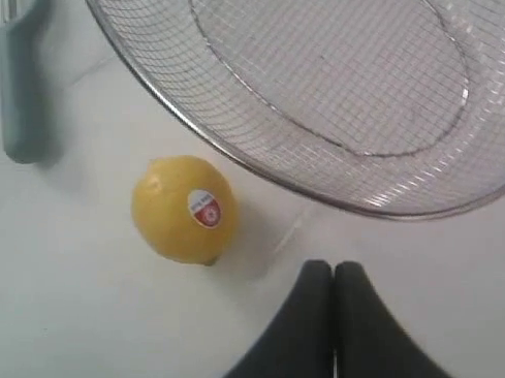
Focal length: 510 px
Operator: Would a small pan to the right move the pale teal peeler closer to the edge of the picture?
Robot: yes
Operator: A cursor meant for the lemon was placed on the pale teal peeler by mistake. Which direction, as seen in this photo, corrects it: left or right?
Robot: right
